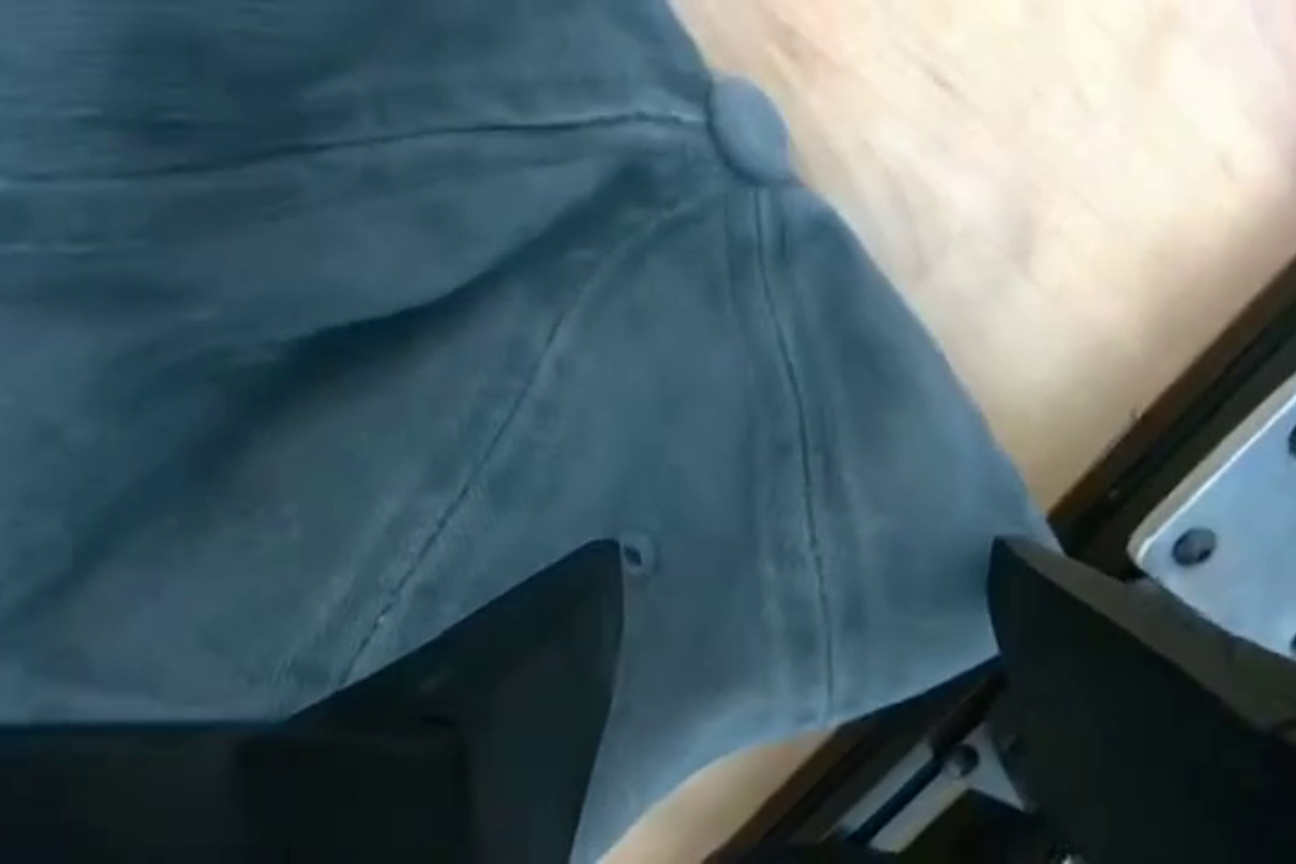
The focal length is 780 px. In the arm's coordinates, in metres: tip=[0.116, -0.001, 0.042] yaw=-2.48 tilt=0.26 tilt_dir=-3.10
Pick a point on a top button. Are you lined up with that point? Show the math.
Top button: pixel (747, 121)
Where the gripper would land: (748, 453)
Offset right in the picture ≈ 0.003 m
Offset up in the picture ≈ 0.053 m
Picture right, in the arm's axes = (cos(yaw), sin(yaw)) = (cos(-2.48), sin(-2.48)) = (-0.789, -0.614)
Picture up, in the arm's axes = (-sin(yaw), cos(yaw)) = (0.614, -0.789)
Move = offset right × picture right + offset up × picture up = 0.003 × (-0.789, -0.614) + 0.053 × (0.614, -0.789) = (0.030, -0.044) m
Goal = tip + move = (0.116, -0.001) + (0.030, -0.044) = (0.146, -0.045) m
Distance to move = √(0.030² + (-0.044)²) = 0.053 m
Lined up (within 0.02 m)? 0.053 ≥ 0.02, so no
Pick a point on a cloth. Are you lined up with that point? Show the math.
Cloth: pixel (793, 598)
Where the gripper would land: (748, 453)
Offset right in the picture ≈ 0.006 m
Offset up in the picture ≈ -0.024 m
Picture right, in the arm's axes = (cos(yaw), sin(yaw)) = (cos(-2.48), sin(-2.48)) = (-0.789, -0.614)
Picture up, in the arm's axes = (-sin(yaw), cos(yaw)) = (0.614, -0.789)
Move = offset right × picture right + offset up × picture up = 0.006 × (-0.789, -0.614) + (-0.024) × (0.614, -0.789) = (-0.019, 0.015) m
Goal = tip + move = (0.116, -0.001) + (-0.019, 0.015) = (0.097, 0.014) m
Distance to move = √((-0.019)² + 0.015²) = 0.024 m
Lined up (within 0.02 m)? 0.024 ≥ 0.02, so no
